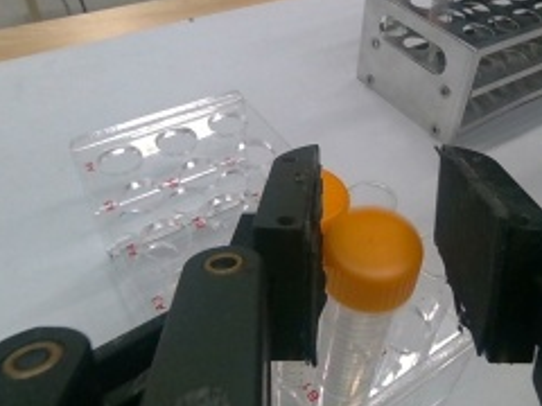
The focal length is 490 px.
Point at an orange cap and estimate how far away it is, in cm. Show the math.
Location: (371, 242)
Opposite edges: (372, 208), (372, 312)
Size in pixels = 312 − 208 = 104 px
Physical size ≈ 2.0 cm
Depth = focal length × physical size / size in pixels = 490 × 2.0 / 104 = 9.4 cm
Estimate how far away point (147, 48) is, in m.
0.400
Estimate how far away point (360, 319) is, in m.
0.093
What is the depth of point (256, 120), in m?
0.222
